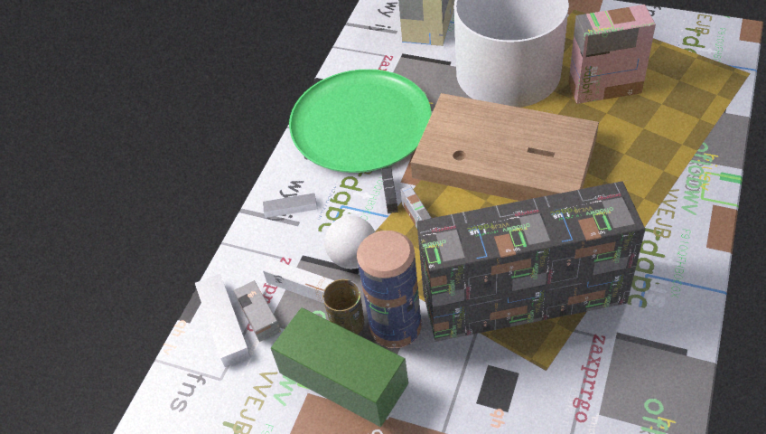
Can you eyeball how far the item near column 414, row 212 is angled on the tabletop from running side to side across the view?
66 deg

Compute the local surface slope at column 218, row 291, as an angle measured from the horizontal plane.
0 deg

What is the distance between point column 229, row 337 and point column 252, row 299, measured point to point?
5 centimeters

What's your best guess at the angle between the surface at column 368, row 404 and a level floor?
89 deg

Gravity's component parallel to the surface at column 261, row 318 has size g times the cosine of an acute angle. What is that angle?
90 deg

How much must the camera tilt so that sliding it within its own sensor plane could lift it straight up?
51 deg

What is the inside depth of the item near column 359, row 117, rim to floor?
1 centimeter

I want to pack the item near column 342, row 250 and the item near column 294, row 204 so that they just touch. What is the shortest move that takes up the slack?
6 centimeters

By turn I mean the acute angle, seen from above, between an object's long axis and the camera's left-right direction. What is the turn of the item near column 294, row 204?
8 deg

